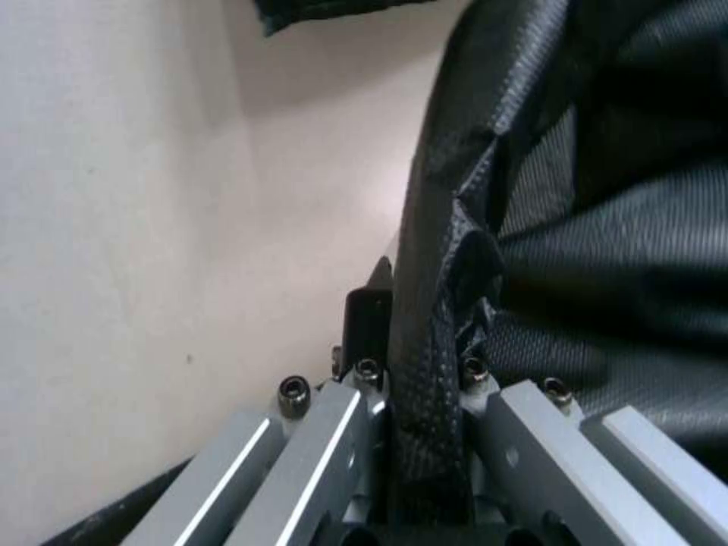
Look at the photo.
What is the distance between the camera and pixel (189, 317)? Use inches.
12.1
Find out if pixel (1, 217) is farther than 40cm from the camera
No
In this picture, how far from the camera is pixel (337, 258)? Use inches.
14.6
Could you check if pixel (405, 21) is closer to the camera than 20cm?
No
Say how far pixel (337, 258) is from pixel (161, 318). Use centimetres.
16.0
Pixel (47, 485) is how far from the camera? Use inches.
12.3
